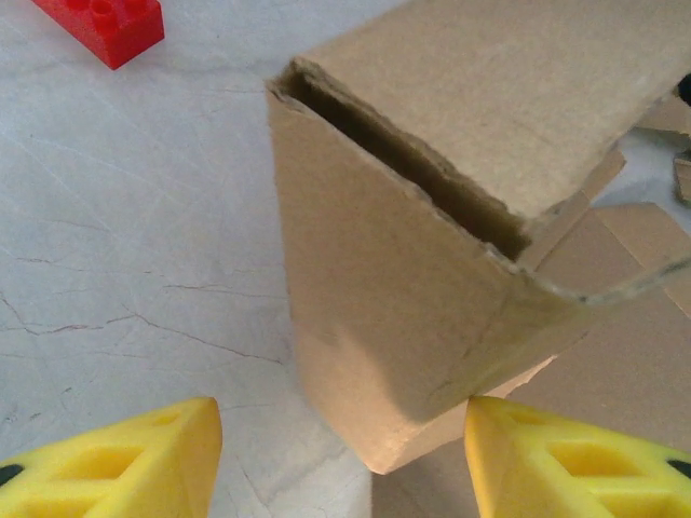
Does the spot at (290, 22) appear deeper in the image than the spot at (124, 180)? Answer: yep
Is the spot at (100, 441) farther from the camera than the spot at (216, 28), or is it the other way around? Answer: the spot at (216, 28)
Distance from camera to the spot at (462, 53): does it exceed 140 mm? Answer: nope
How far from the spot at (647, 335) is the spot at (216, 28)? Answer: 280 mm
